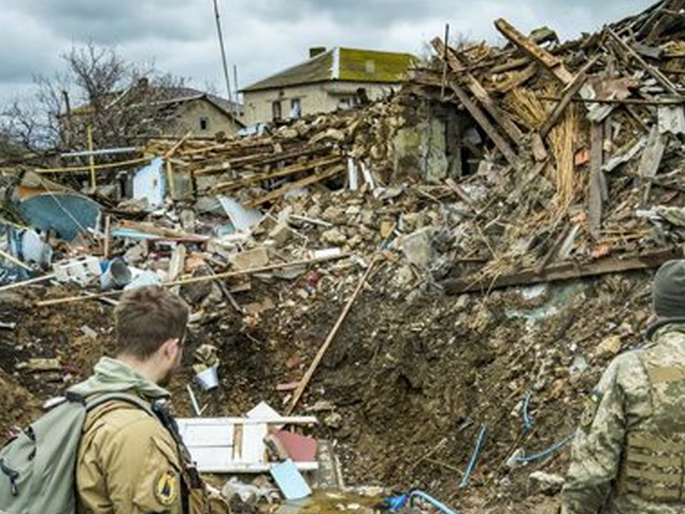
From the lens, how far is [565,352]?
20.9ft

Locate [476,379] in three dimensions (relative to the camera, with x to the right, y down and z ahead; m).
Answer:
(1.39, 1.26, 7.06)

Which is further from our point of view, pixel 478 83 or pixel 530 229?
pixel 478 83

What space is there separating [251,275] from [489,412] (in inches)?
191

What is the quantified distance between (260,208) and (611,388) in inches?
467

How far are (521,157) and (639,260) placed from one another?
3.63 m

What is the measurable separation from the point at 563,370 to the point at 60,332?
21.7 ft

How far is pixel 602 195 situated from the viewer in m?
7.80

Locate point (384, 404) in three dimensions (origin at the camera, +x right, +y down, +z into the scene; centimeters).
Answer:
(50, 170, 796)

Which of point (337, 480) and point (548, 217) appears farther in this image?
point (548, 217)

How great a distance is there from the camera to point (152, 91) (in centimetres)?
2562

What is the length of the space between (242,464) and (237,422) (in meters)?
0.60

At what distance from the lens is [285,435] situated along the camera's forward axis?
691 cm

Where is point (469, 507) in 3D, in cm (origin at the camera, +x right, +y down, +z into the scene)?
(94, 186, 502)

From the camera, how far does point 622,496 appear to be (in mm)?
2336

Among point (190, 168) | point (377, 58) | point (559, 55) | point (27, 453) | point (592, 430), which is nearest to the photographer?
point (27, 453)

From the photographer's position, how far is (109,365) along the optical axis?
1974 mm

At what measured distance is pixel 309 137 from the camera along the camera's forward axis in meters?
14.6

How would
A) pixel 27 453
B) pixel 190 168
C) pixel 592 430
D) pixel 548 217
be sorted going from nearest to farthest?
pixel 27 453
pixel 592 430
pixel 548 217
pixel 190 168

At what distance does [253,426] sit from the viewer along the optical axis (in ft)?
22.7

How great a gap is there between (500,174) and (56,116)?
66.4ft

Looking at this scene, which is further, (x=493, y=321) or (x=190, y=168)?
(x=190, y=168)

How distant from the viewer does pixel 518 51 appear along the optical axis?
36.3 ft
